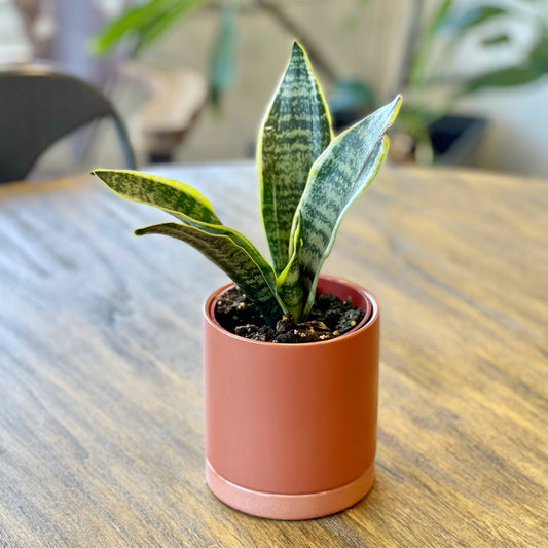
the cylindrical planter depth value: 722 mm.
camera distance the point at (431, 375) minus the point at (249, 411): 213 mm.
viewer distance to the pot rim: 711 mm.
